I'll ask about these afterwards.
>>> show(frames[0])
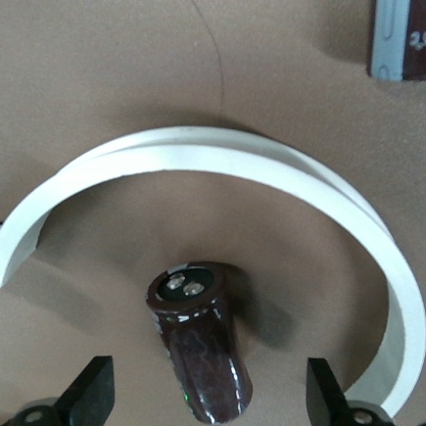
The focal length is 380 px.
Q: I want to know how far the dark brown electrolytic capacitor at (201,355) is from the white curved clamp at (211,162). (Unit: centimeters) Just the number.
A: 7.2
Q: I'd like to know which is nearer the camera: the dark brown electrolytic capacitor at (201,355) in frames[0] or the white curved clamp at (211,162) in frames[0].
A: white curved clamp
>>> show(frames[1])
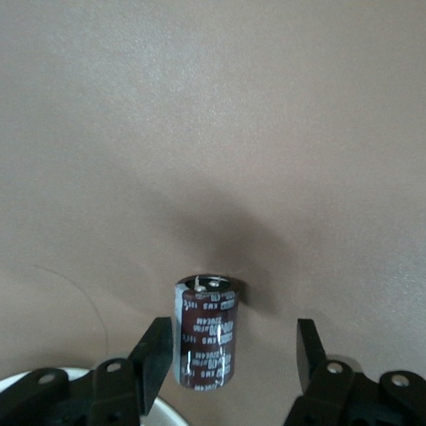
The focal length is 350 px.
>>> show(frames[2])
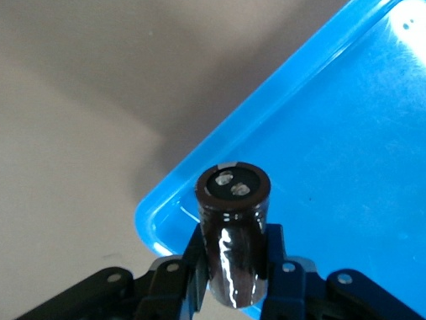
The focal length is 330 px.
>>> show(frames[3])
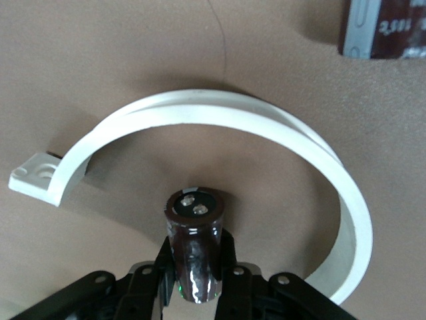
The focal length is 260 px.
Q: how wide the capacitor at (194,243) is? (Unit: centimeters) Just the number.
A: 2.6
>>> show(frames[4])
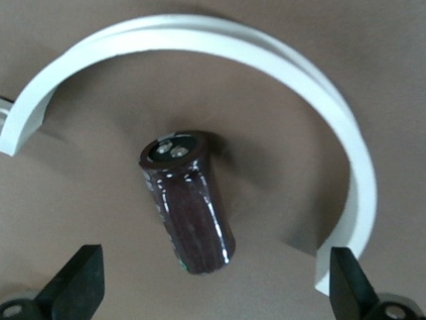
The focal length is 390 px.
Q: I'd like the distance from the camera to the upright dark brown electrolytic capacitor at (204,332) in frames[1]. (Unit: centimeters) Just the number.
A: 15.0
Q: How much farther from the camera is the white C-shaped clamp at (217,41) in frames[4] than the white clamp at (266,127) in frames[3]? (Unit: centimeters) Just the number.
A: 3.9
